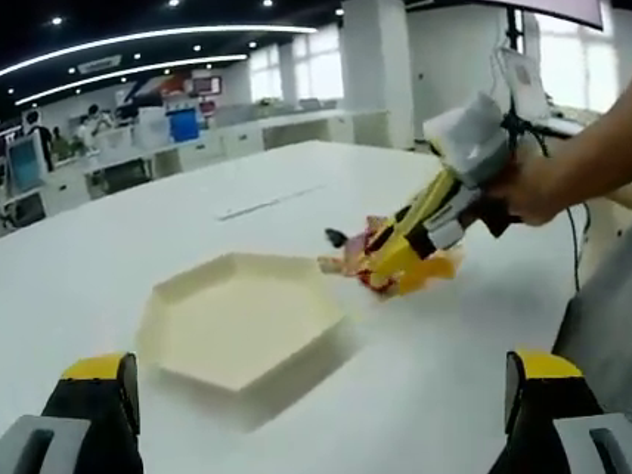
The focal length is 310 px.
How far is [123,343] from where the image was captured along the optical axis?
0.939 feet

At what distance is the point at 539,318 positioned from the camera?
265mm

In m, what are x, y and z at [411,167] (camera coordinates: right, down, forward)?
(0.278, -0.201, 0.865)

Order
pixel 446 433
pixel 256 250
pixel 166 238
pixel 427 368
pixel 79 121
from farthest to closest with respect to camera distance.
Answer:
1. pixel 79 121
2. pixel 166 238
3. pixel 256 250
4. pixel 427 368
5. pixel 446 433

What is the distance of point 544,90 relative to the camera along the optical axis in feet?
2.85

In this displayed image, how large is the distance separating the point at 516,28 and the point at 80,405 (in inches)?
52.21

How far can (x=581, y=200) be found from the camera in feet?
0.72

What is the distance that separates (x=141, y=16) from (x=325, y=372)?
17.737ft

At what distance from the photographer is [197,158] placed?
237.0 centimetres

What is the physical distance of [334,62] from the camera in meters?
5.29

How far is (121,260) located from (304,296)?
0.35 meters

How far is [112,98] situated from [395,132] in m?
5.80

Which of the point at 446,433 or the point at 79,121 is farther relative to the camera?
the point at 79,121

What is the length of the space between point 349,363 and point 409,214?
0.560 feet

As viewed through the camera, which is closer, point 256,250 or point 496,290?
point 496,290

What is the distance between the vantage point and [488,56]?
3.56 m

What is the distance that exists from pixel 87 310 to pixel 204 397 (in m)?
0.25

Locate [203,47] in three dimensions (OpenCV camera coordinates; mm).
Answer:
(-2405, -3976, 5416)

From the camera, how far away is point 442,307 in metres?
0.31

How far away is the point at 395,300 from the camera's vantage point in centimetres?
33.4

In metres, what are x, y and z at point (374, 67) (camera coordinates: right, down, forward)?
(0.870, -2.508, 4.085)

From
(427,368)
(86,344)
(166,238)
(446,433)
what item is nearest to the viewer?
(446,433)

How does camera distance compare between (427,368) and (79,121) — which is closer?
(427,368)
